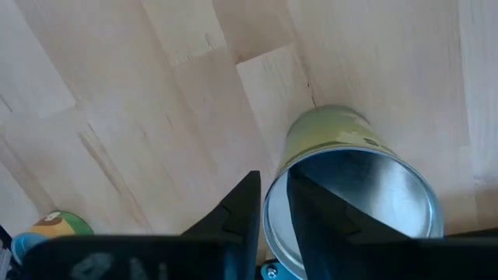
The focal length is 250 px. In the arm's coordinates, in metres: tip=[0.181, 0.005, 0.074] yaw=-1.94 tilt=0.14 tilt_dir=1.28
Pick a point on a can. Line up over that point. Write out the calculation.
Can: pixel (61, 224)
Where the gripper would land: (278, 119)
Offset right in the image: about -0.211 m
Offset up in the image: about -0.116 m
Image right, in the arm's axes = (cos(yaw), sin(yaw)) = (cos(-1.94), sin(-1.94)) = (-0.361, -0.933)
Image up, in the arm's axes = (-sin(yaw), cos(yaw)) = (0.933, -0.361)
Move = offset right * image right + offset up * image up = -0.211 * (-0.361, -0.933) + (-0.116) * (0.933, -0.361) = (-0.032, 0.239) m
Target = tip + move = (0.181, 0.005) + (-0.032, 0.239) = (0.149, 0.244) m
Distance to move = sqrt((-0.032)^2 + 0.239^2) = 0.241 m
Lined up before moving (within 0.02 m)? 0.241 >= 0.02, so no
